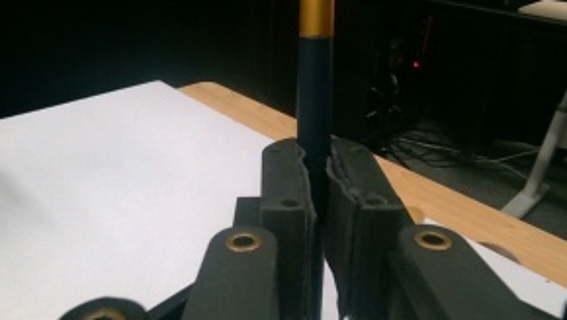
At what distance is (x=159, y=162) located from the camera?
1.561ft

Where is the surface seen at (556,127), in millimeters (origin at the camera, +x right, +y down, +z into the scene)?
(910, -108, 1421)

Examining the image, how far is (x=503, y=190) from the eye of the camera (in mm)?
1668

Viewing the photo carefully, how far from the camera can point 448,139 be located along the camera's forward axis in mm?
1929

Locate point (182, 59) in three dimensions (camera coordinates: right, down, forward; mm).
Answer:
(-341, -341, 1421)

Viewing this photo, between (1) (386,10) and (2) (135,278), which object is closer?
(2) (135,278)

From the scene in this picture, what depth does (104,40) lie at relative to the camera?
120.0 cm

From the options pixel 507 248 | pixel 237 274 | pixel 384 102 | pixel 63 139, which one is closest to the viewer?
pixel 237 274

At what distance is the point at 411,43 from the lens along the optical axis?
1.97 meters

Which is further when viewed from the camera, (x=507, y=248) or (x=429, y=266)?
(x=507, y=248)

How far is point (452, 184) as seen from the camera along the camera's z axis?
168.9 centimetres

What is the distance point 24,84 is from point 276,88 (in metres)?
0.88

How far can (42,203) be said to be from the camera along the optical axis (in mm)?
399

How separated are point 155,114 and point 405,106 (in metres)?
1.63

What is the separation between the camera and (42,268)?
33.0 cm

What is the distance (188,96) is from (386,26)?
4.125 ft

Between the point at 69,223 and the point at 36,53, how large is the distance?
90.0 centimetres

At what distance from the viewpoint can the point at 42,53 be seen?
1.09 m

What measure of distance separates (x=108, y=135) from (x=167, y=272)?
0.835 ft

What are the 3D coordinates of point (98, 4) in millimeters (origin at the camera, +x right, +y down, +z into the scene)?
(-512, -431, 1151)

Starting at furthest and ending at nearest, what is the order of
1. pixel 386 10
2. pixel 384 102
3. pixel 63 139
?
pixel 384 102 → pixel 386 10 → pixel 63 139

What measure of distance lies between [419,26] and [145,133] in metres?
1.72
